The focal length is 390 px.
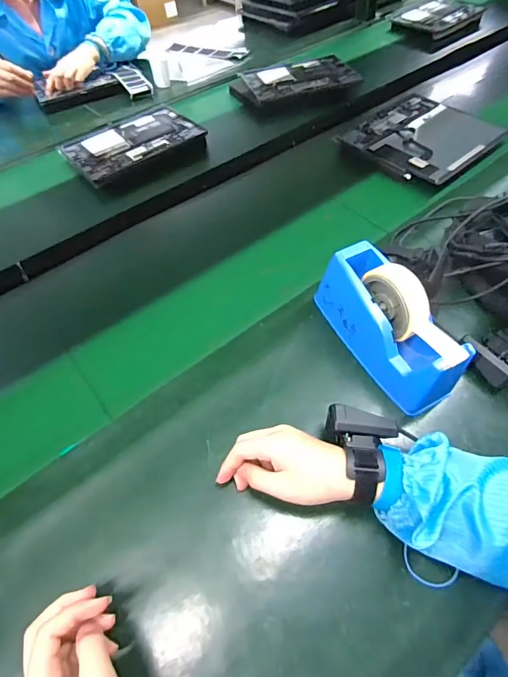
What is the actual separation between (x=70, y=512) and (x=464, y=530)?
383mm

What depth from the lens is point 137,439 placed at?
44.4 cm

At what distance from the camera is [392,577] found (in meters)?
0.38

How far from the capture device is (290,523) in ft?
1.30

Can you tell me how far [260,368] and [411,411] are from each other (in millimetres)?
187

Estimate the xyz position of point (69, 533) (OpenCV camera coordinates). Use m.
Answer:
(-0.187, 0.198, 0.396)

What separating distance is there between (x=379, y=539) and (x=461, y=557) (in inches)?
2.88

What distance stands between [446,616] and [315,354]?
29.2cm

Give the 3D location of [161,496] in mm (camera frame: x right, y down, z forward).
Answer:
(-97, 166, 412)

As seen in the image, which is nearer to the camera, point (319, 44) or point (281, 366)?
point (281, 366)

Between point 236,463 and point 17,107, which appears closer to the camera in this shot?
point 236,463

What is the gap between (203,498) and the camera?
412 mm

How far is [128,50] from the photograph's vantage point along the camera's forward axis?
982mm

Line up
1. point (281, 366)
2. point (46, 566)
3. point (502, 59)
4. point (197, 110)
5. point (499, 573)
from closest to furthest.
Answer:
point (499, 573), point (46, 566), point (281, 366), point (197, 110), point (502, 59)

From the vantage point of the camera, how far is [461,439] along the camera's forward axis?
17.51 inches

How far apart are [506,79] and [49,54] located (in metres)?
1.98

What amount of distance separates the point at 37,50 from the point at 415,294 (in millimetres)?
1153

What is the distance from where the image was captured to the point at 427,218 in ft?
2.08

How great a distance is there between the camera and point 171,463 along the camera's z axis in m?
0.43

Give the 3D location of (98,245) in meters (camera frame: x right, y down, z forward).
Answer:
(-0.300, -0.180, 0.754)

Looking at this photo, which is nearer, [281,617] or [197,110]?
[281,617]

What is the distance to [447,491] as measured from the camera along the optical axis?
346 millimetres

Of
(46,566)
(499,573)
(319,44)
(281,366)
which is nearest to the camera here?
(499,573)
